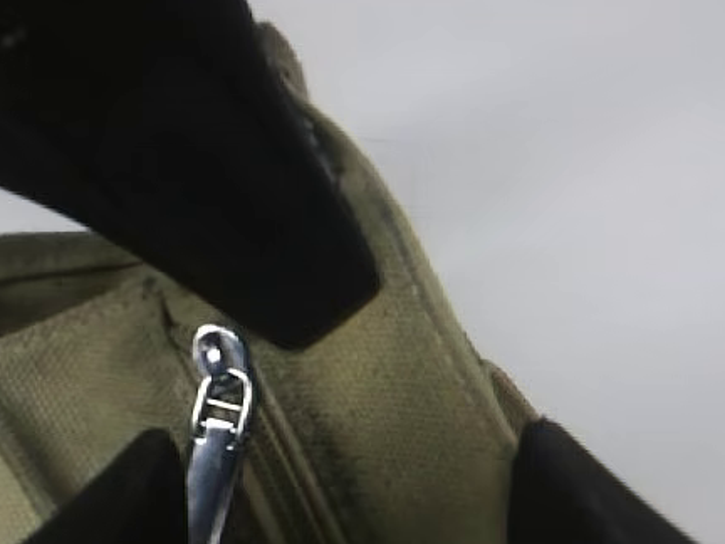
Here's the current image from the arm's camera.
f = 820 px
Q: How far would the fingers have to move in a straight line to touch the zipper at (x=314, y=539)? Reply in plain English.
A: 26 millimeters away.
